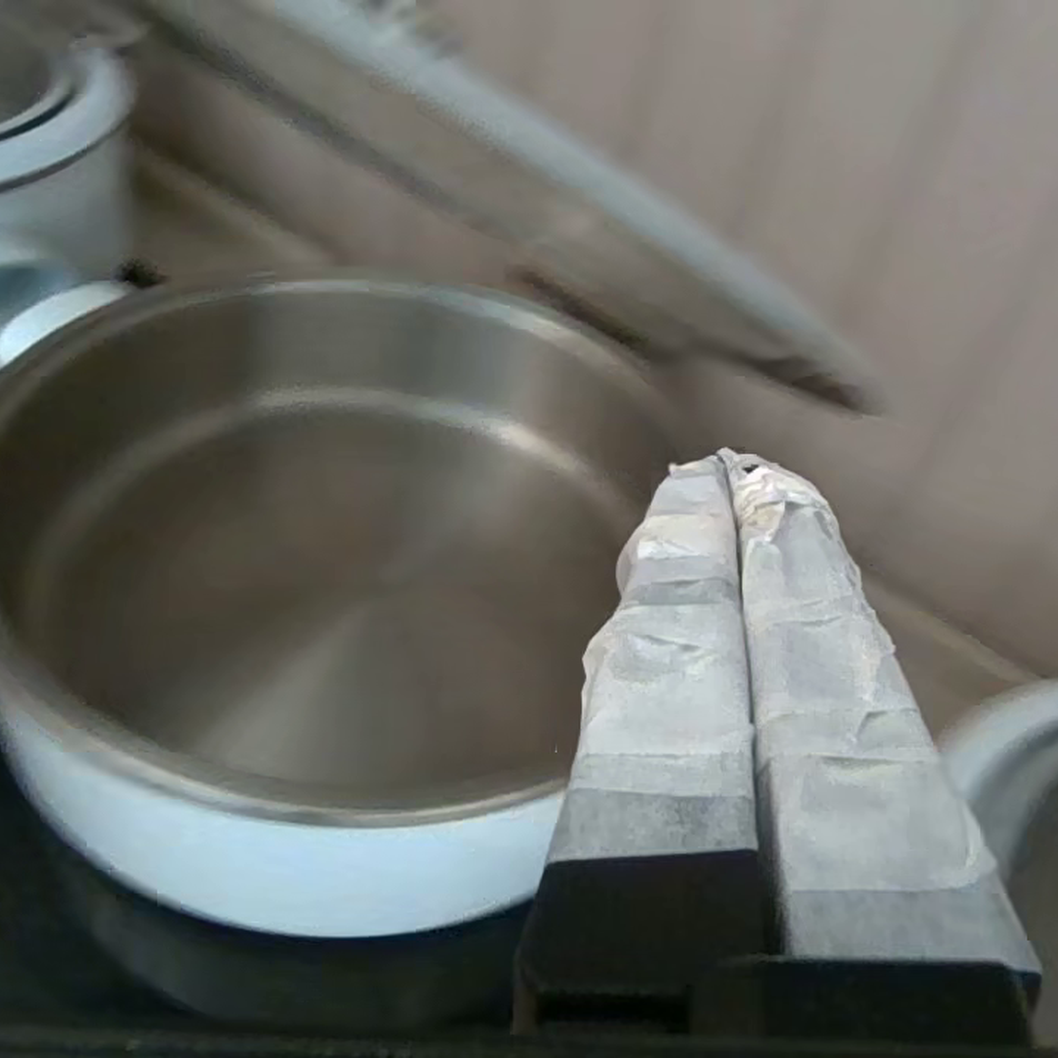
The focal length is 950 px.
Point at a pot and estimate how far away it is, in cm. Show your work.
Position in the image: (300, 589)
Endpoints: (138, 979), (368, 278)
Size in the image = sqrt((368 - 138)^2 + (979 - 278)^2) = 738 px
Physical size ≈ 34.3 cm
Depth = focal length * physical size / size in the image = 950 * 34.3 / 738 = 44.2 cm
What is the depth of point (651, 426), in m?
0.50
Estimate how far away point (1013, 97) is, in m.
0.40
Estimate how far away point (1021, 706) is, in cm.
38.7
